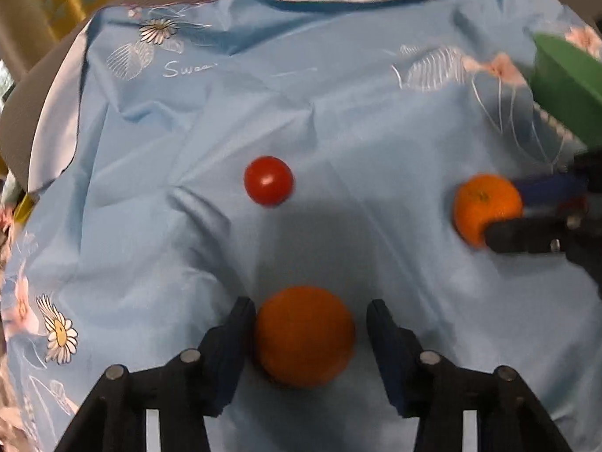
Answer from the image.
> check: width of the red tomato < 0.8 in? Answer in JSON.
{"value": false}
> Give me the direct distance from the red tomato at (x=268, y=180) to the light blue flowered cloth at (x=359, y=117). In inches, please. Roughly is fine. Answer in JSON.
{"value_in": 3}
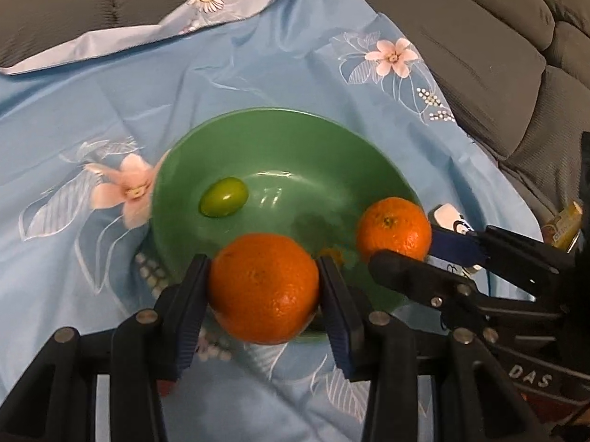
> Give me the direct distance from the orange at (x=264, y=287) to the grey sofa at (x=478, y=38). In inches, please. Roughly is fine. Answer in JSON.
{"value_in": 31}
